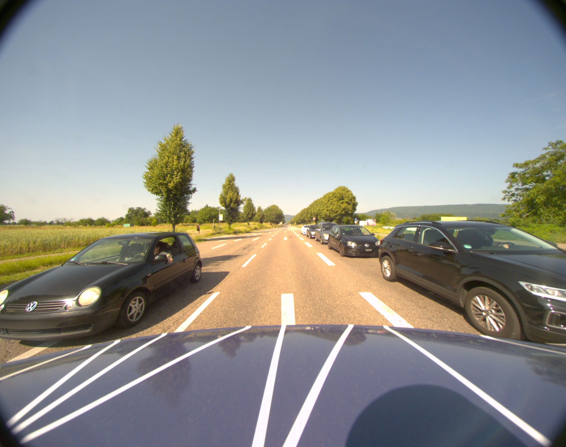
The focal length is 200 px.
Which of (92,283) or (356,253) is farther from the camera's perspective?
(356,253)

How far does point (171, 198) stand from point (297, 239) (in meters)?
12.5

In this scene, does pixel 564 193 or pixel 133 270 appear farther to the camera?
pixel 564 193

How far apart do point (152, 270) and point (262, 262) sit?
5.38 m

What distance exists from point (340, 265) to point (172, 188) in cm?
1591

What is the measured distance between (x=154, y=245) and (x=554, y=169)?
34339mm

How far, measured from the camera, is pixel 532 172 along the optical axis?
22.0 metres

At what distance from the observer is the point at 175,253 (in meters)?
4.64

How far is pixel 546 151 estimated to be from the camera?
21527 mm

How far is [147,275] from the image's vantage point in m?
3.51

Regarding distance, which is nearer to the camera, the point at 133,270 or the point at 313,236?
the point at 133,270

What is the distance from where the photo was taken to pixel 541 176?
23.9 meters

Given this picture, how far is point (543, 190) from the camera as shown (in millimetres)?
20506

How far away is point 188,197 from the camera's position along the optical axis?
19998 millimetres

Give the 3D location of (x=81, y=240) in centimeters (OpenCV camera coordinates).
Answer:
(-1593, 113, 1561)

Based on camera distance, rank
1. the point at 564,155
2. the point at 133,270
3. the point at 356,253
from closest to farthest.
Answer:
1. the point at 133,270
2. the point at 356,253
3. the point at 564,155

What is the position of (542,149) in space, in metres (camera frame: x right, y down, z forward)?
(28.38, -8.40, 21.82)

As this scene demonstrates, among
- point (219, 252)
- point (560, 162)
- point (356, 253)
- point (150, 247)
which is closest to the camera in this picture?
point (150, 247)

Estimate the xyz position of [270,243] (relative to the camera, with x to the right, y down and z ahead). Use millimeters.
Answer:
(-1166, 1519, 16561)

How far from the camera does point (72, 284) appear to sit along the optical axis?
290 cm

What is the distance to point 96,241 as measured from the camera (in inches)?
662

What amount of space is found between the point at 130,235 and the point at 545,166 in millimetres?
45949

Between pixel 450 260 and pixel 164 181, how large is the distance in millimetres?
20677
